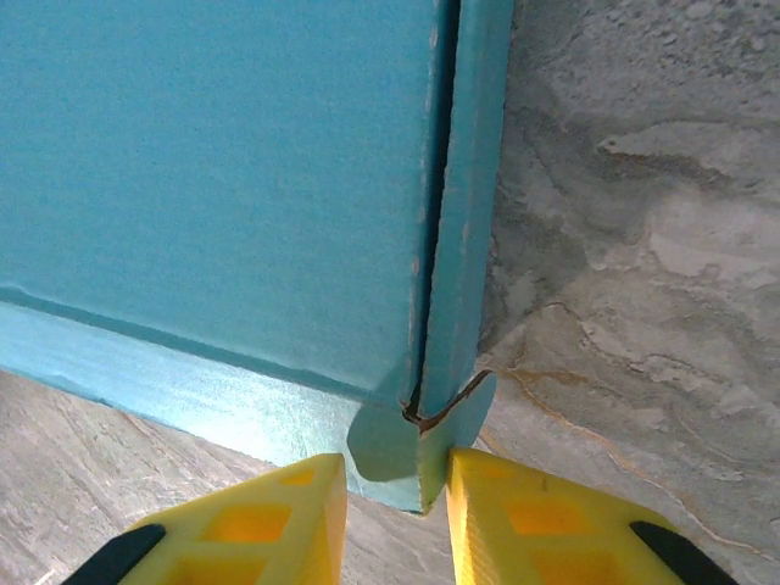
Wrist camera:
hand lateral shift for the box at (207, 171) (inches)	left by 1.4
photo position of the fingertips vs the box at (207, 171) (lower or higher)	lower
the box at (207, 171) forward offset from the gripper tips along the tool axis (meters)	0.020
